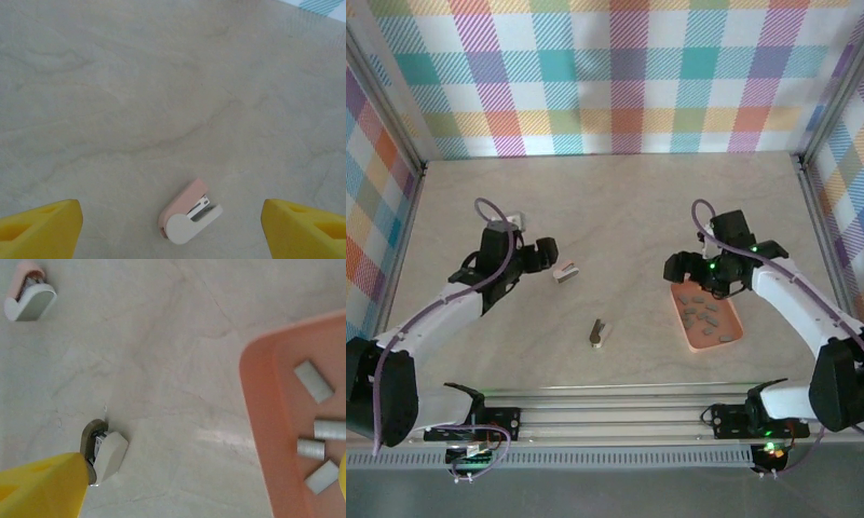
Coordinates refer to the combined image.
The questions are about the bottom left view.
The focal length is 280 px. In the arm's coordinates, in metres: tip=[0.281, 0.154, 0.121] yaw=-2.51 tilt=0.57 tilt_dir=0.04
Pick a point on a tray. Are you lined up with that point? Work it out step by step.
Tray: at (263, 403)
Spot straight below the gripper: (289, 389)
Gap right in the image ≈ -0.011 m
Gap up in the image ≈ -0.005 m
Image right, in the arm's axes = (cos(yaw), sin(yaw)) = (cos(-2.51), sin(-2.51)) = (-0.807, -0.590)
Image up, in the arm's axes = (-sin(yaw), cos(yaw)) = (0.590, -0.807)
Move = gap right × image right + gap up × image up = -0.011 × (-0.807, -0.590) + (-0.005) × (0.590, -0.807) = (0.006, 0.011) m
Target = tip + move = (0.281, 0.154) + (0.006, 0.011) = (0.287, 0.165) m
Distance to move = √(0.006² + 0.011²) = 0.013 m
Lined up (within 0.02 m)? 0.013 < 0.02, so yes
